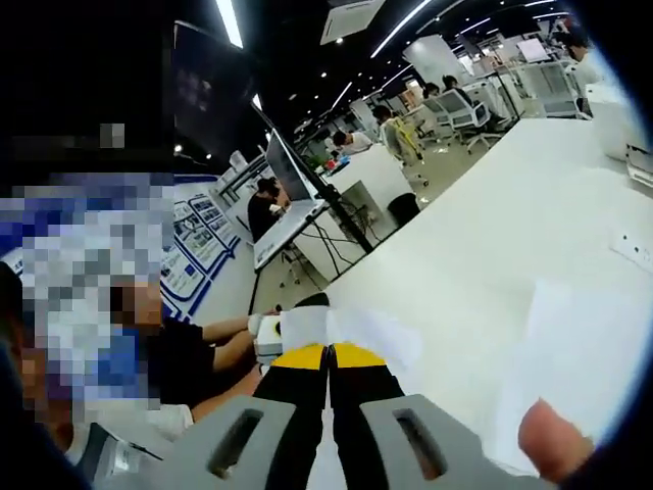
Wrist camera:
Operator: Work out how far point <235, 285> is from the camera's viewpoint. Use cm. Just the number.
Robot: 280.6
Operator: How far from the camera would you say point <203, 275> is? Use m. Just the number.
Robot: 2.268
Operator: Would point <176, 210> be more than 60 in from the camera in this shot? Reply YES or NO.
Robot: YES
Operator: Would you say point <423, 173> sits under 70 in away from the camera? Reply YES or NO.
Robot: NO
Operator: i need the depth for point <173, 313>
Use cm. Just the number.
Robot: 148.5
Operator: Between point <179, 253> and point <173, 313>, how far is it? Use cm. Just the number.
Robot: 82.9
